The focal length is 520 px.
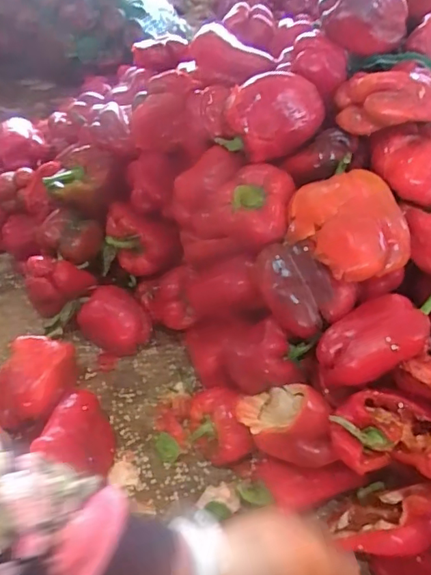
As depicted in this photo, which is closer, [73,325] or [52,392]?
[52,392]

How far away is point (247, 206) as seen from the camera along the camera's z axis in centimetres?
59.0

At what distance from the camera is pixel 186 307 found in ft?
2.233

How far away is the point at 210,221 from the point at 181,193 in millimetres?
61

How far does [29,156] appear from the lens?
0.947m

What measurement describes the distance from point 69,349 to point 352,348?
33.3 cm

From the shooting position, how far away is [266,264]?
56.9 cm

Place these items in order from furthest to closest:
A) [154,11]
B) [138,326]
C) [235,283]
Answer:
1. [154,11]
2. [138,326]
3. [235,283]

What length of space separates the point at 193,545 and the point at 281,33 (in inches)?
30.77

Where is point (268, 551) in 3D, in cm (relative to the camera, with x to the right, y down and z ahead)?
(3.6, 18.0, 35.9)

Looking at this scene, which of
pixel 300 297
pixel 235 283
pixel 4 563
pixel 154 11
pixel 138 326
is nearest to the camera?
pixel 4 563

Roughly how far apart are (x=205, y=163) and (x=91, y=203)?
8.81 inches

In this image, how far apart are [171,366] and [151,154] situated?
0.302 metres

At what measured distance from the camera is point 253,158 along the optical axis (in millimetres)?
624

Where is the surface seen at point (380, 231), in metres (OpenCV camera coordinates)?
(0.171, -0.058, 0.537)

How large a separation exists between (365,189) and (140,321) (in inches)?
13.46

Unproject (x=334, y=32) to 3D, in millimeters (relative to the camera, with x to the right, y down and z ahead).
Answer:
(154, -331, 665)

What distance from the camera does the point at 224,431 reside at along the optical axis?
0.568 m

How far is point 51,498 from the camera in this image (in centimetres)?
30.7

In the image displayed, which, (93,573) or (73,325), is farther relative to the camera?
(73,325)

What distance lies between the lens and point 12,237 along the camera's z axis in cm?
86.2

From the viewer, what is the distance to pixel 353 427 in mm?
475

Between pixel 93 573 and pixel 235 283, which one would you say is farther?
pixel 235 283
